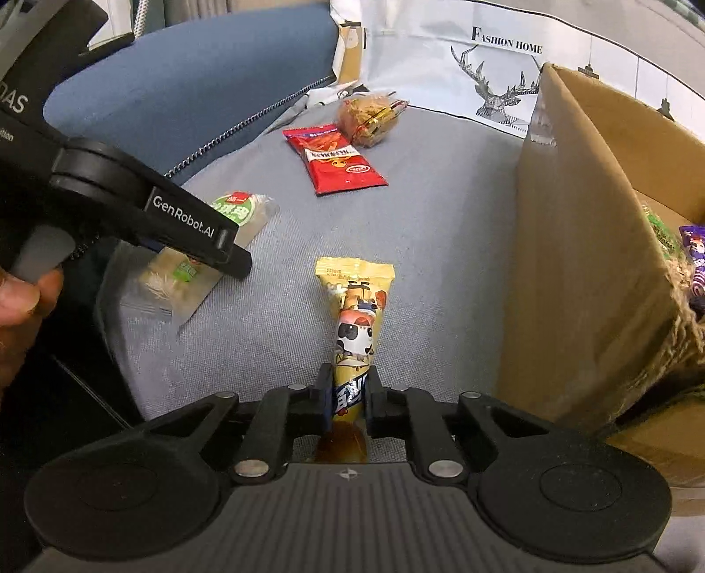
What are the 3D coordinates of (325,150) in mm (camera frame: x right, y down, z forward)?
(-25, -146, 311)

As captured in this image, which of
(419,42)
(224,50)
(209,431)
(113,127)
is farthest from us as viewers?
(419,42)

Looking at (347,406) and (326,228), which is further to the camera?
(326,228)

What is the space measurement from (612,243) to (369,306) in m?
0.096

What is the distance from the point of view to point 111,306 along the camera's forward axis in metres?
0.193

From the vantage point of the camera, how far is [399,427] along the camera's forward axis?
0.295 ft

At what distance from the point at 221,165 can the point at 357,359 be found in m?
0.266

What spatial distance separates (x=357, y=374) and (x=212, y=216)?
8.5 centimetres

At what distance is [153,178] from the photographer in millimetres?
89

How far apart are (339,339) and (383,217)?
0.497 ft

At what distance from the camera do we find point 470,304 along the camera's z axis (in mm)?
202

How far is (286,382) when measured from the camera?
0.170m

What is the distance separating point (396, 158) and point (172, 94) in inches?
9.01

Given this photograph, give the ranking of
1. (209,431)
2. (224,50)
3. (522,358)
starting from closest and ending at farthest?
(209,431)
(522,358)
(224,50)

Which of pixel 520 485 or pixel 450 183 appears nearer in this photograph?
pixel 520 485

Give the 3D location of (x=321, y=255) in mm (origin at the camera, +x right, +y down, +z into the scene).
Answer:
(-20, -28, 227)

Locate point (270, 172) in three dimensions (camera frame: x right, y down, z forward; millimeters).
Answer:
(-78, -120, 301)

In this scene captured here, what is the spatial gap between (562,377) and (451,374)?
0.084 meters

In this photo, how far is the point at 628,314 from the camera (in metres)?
0.062

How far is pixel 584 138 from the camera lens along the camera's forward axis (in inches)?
4.20

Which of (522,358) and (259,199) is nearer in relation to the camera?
(522,358)

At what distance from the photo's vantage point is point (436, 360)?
0.178 metres

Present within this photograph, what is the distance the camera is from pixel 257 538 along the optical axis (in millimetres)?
38
